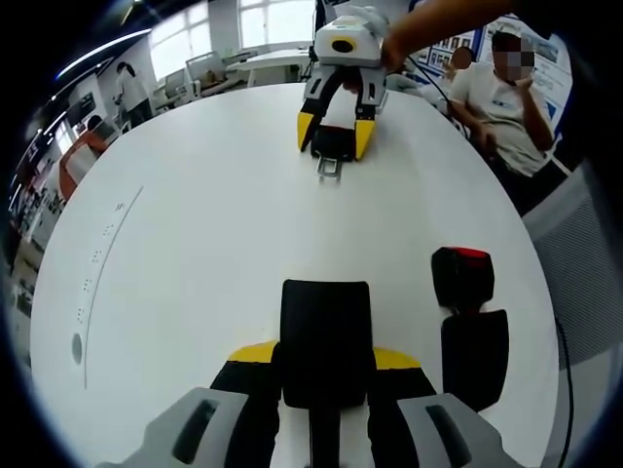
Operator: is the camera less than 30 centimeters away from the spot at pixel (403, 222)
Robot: Yes.
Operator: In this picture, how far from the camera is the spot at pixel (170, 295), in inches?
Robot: Somewhere near 5.3 inches.
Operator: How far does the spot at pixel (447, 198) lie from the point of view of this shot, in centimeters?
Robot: 20.0 centimeters or so.
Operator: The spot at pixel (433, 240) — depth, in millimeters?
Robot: Somewhere near 168 millimeters.
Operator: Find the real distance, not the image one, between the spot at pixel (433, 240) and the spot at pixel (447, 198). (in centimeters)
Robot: Estimated: 7.3 centimeters.
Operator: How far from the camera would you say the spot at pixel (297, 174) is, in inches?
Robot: Depth: 8.1 inches.
